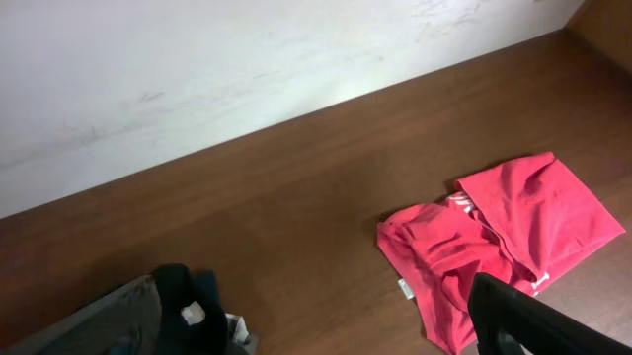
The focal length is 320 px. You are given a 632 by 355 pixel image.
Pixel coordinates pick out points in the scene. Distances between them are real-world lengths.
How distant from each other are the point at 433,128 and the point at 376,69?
18.1 centimetres

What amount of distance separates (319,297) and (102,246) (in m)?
0.39

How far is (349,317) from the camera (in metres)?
0.52

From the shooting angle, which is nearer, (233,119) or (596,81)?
(233,119)

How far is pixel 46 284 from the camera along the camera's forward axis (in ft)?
1.74

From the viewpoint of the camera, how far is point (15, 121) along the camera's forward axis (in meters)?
0.46

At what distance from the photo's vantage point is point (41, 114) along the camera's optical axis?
0.46m

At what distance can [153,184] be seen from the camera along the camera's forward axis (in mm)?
626

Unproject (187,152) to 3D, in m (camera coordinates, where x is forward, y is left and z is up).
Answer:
(0.659, 0.267, 0.053)

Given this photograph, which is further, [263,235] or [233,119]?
[233,119]

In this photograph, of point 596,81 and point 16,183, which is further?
point 596,81

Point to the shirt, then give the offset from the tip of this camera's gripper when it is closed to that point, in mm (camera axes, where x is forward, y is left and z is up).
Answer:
(495, 232), offset (468, -316, -62)

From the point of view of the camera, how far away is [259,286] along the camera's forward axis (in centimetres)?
53.7

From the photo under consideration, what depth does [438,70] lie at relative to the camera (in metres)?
0.80

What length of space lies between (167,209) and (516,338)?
0.62 meters

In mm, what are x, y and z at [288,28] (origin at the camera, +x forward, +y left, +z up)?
(523, 46, 245)

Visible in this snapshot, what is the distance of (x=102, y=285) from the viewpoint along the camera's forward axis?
1.743 ft

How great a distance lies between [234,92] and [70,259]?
409 mm
